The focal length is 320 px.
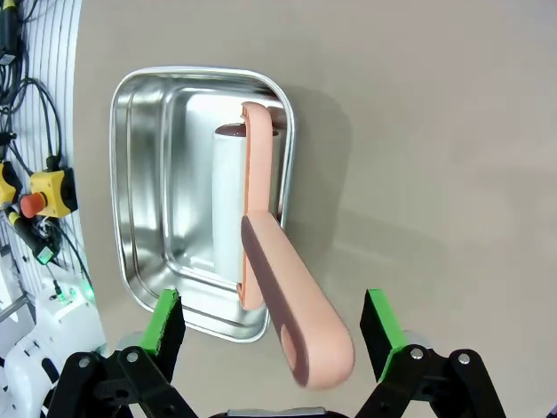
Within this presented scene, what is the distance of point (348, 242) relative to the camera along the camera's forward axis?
23.4cm

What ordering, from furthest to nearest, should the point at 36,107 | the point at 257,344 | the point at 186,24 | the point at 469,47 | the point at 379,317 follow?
the point at 36,107 → the point at 257,344 → the point at 186,24 → the point at 469,47 → the point at 379,317

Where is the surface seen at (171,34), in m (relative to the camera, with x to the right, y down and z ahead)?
(-0.085, -0.139, 0.221)

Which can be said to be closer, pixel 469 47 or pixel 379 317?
pixel 379 317

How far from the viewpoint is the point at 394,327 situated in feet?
0.348

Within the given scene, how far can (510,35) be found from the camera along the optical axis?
0.153m

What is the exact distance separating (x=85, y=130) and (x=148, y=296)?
0.175 metres

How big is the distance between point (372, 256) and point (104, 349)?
2.225ft

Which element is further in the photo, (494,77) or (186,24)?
(186,24)

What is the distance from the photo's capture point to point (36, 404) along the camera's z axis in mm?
395

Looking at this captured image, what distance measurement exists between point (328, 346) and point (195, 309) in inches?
7.14

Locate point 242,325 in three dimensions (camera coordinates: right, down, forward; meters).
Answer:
(-0.027, 0.087, 0.229)

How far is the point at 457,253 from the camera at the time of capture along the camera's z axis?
0.212m

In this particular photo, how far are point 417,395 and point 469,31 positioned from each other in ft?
0.688

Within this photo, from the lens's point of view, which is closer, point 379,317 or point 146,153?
point 379,317

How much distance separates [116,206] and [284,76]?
15.1 centimetres

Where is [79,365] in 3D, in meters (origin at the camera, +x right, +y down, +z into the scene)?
(-0.065, 0.050, 0.082)

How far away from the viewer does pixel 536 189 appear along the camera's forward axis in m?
0.178

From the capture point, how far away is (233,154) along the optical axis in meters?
0.186

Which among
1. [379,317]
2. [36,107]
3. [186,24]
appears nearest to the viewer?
[379,317]

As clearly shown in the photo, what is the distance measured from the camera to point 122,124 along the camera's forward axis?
0.200 m

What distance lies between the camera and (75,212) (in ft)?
1.714

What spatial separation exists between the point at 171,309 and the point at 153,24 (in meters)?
0.226
